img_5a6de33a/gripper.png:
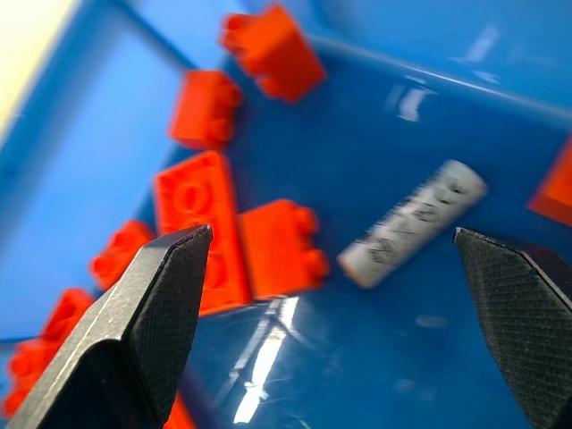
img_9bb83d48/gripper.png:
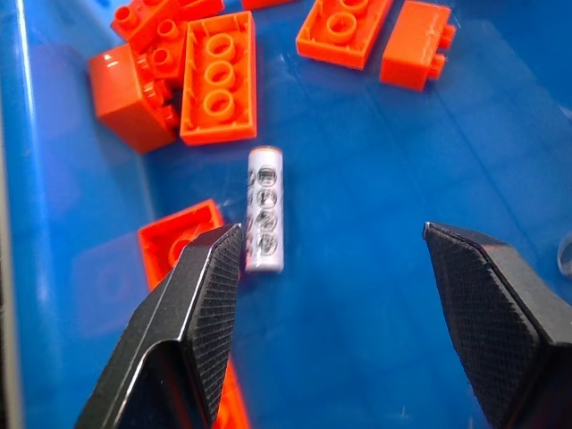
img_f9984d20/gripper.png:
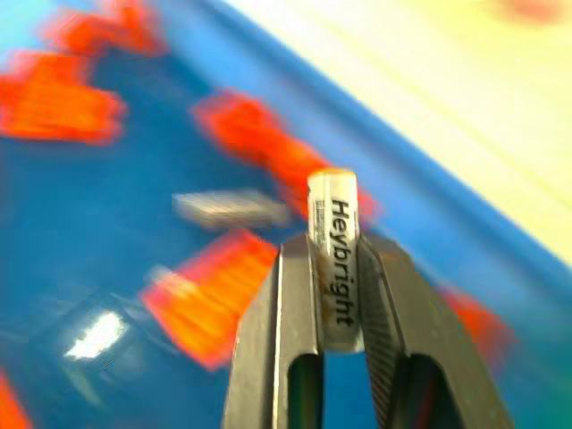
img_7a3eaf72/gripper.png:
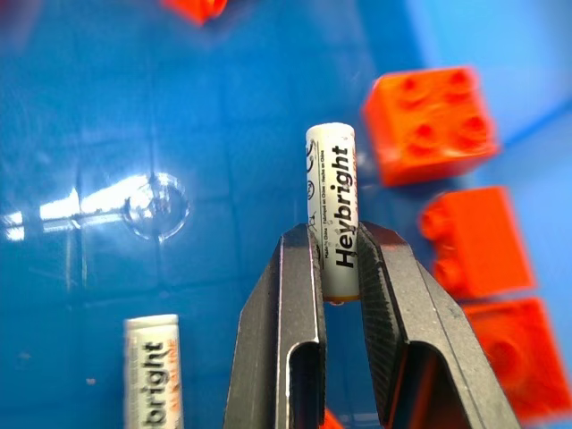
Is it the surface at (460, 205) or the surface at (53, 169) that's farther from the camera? It's the surface at (53, 169).
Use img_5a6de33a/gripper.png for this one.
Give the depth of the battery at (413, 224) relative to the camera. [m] Estimated at 0.109 meters.
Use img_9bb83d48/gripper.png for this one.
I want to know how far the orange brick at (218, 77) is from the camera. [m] Maybe 0.153 meters.
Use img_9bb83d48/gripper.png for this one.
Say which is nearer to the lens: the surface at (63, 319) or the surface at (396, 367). That's the surface at (63, 319).
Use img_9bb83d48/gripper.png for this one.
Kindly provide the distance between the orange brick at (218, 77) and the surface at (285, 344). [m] Somewhere around 0.113 meters.
